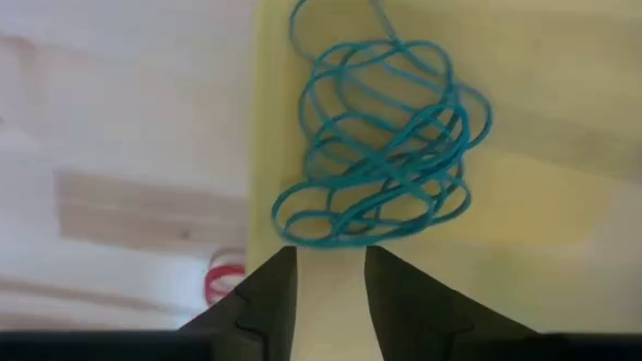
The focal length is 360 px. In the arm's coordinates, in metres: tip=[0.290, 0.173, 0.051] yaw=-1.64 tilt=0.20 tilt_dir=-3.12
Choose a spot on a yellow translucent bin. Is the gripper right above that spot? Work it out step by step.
Yellow translucent bin: at (550, 53)
Going straight down, the gripper lands at: (319, 170)
Error right in the picture ≈ 0.092 m
Error up in the picture ≈ 0.048 m
Picture right, in the arm's axes = (cos(yaw), sin(yaw)) = (cos(-1.64), sin(-1.64)) = (-0.069, -0.998)
Picture up, in the arm's axes = (-sin(yaw), cos(yaw)) = (0.998, -0.069)
Move = error right · picture right + error up · picture up = 0.092 · (-0.069, -0.998) + 0.048 · (0.998, -0.069) = (0.042, -0.095) m
New position = tip + move = (0.290, 0.173) + (0.042, -0.095) = (0.332, 0.078) m
Distance to move = √(0.042² + (-0.095)²) = 0.104 m
Lined up (within 0.02 m)? 0.104 ≥ 0.02, so no
